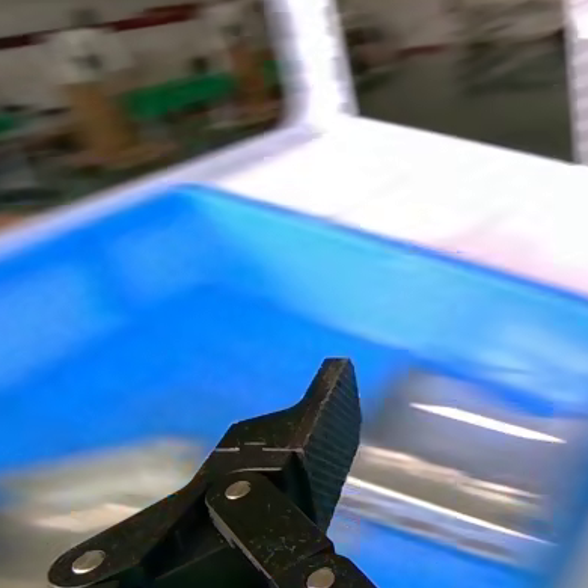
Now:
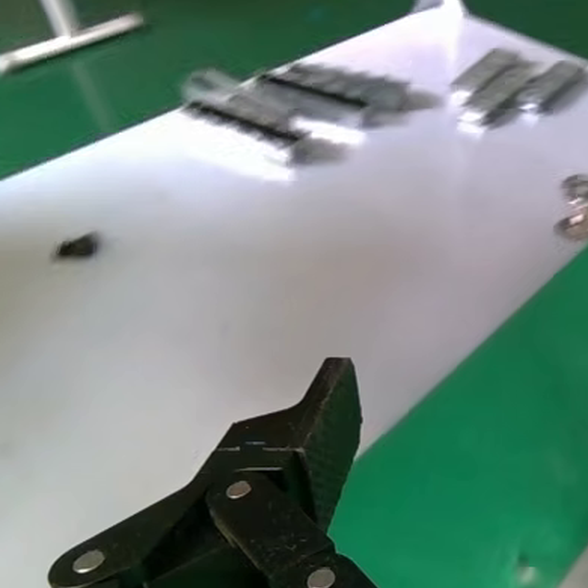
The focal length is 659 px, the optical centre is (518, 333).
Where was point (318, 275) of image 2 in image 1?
out of view
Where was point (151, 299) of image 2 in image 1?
out of view
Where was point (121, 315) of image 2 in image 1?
out of view
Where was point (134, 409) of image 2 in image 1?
out of view
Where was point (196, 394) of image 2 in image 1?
out of view
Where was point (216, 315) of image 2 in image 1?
out of view
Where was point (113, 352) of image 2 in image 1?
out of view
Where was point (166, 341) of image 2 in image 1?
out of view
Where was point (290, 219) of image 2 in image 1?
out of view
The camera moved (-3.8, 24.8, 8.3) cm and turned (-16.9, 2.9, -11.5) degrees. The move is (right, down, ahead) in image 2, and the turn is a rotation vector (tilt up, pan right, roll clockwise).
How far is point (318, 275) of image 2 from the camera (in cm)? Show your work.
Match in image 1: out of view, so can't triangulate
Depth: about 43.2 cm
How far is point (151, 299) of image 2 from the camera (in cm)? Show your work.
Match in image 1: out of view, so can't triangulate
Depth: about 40.6 cm
